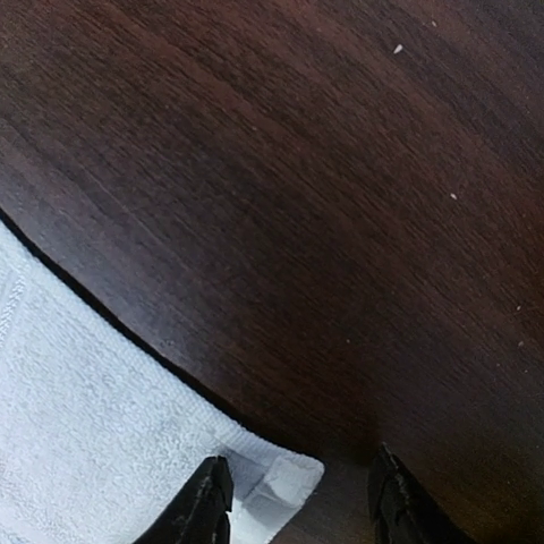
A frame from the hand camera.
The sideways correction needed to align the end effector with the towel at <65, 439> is 6.9 cm left.
